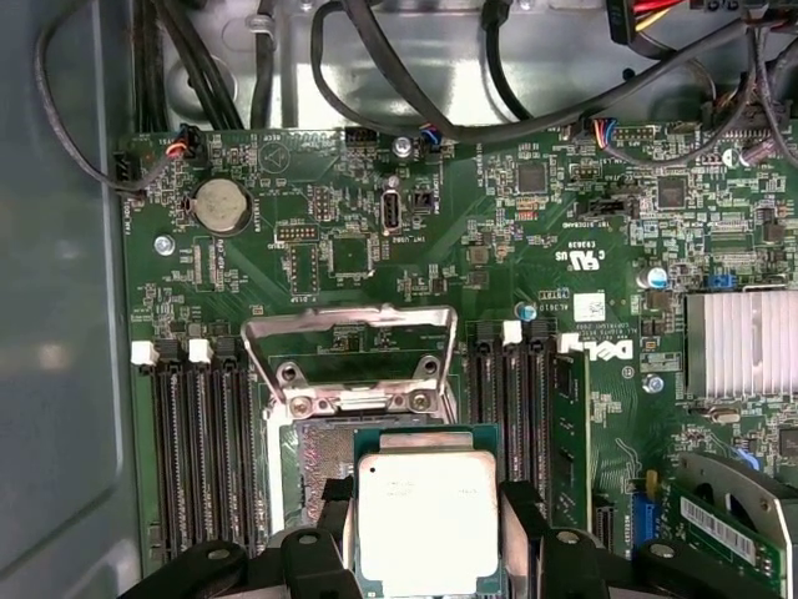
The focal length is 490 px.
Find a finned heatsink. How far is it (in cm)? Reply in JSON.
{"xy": [741, 333], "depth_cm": 19.2}
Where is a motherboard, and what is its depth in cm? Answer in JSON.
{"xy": [589, 281], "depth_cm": 20.1}
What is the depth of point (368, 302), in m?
0.197
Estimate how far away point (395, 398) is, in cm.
19.4
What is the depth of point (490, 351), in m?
0.193
